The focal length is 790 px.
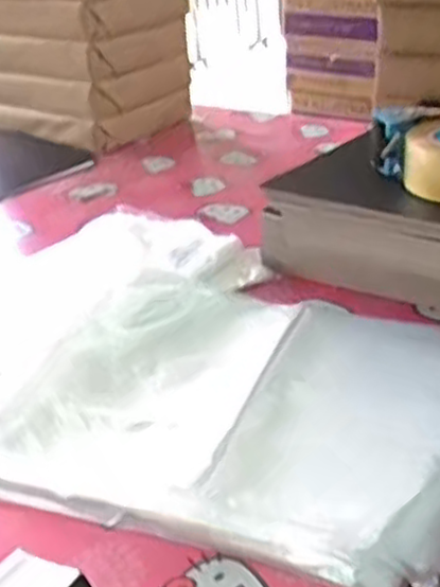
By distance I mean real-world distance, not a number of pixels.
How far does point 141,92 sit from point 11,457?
2.960 feet

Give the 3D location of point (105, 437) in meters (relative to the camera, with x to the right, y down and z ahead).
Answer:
(-0.100, 0.126, 0.684)

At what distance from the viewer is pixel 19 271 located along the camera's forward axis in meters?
0.992

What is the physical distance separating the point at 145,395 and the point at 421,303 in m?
0.317

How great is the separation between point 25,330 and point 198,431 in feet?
0.902

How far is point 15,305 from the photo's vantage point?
0.915 meters

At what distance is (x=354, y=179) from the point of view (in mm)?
859

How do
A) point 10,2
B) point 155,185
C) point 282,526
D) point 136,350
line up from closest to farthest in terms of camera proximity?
1. point 282,526
2. point 136,350
3. point 155,185
4. point 10,2

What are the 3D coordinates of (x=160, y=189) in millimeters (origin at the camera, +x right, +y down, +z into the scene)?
(-90, -158, 1243)

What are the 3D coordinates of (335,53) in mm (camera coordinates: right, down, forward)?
(306, -626, 2135)

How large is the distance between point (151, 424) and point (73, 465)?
0.076 metres

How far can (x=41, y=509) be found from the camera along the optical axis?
2.026 ft

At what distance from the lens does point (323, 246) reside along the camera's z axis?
85.7 cm

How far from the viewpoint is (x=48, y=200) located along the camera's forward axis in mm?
1235

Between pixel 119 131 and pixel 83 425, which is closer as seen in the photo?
pixel 83 425

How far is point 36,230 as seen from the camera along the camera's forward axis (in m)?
1.136

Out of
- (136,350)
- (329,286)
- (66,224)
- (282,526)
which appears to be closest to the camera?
(282,526)

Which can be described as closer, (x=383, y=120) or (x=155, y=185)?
(x=383, y=120)

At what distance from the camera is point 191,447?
659 mm

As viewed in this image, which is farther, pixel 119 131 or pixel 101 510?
pixel 119 131

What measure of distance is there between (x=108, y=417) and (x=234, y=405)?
0.114 metres

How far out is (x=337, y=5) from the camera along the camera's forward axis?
2072mm

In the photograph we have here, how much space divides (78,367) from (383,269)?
32.9cm
